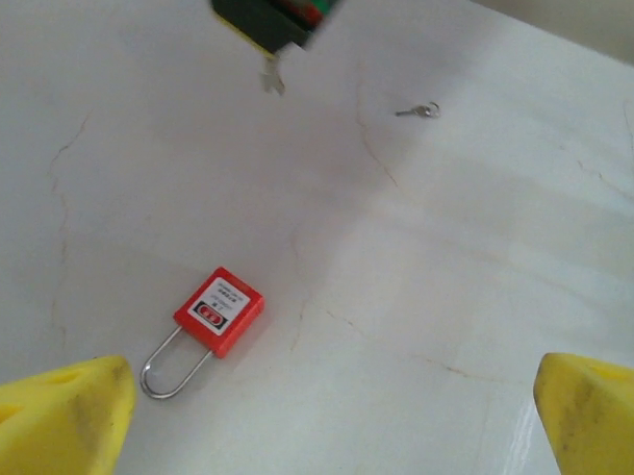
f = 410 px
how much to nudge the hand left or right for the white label 2.7 inches left
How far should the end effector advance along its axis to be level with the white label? 5.7 inches
